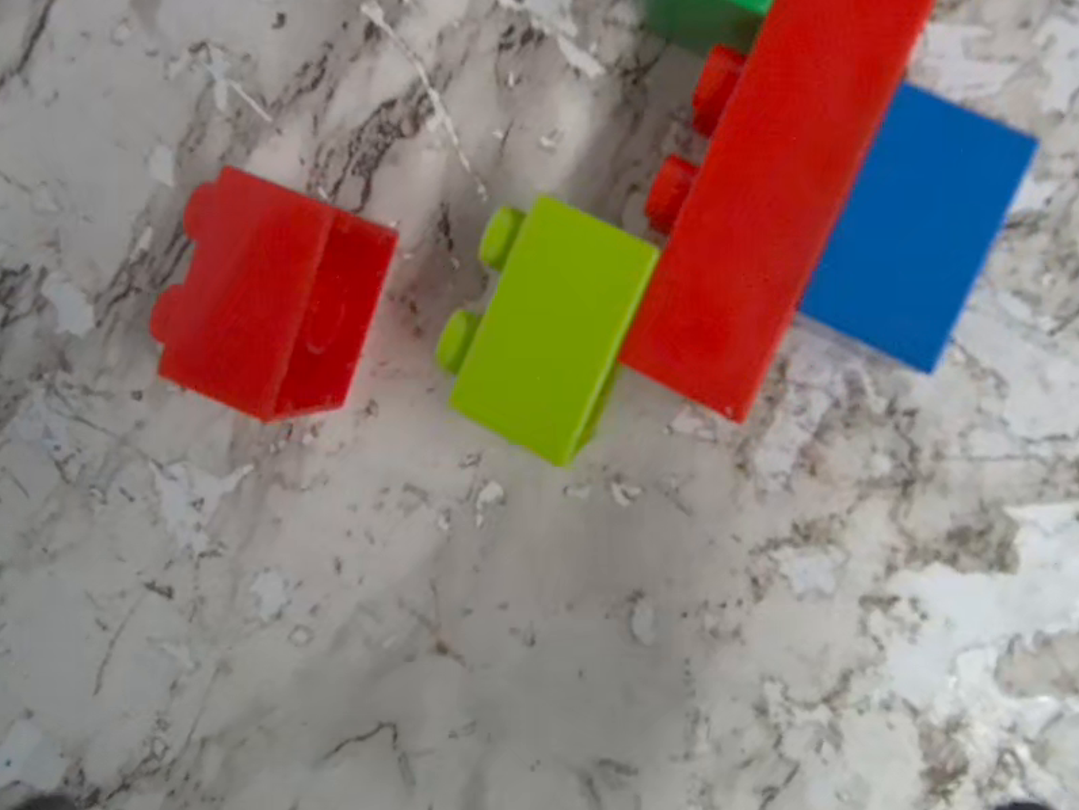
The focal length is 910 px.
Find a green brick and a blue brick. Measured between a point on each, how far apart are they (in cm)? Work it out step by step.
Green brick: at (530, 357), depth ≈ 12.7 cm
Blue brick: at (946, 164), depth ≈ 11.9 cm
Difference across the image ≈ 5.9 cm
Depth difference = 12.7 - 11.9 = 0.8 cm
Total distance = √(difference across the image² + depth difference²) = √(5.9² + 0.8²) = 6.0 cm
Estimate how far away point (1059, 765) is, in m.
0.145
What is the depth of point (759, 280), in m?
0.122
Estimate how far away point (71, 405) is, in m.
0.174
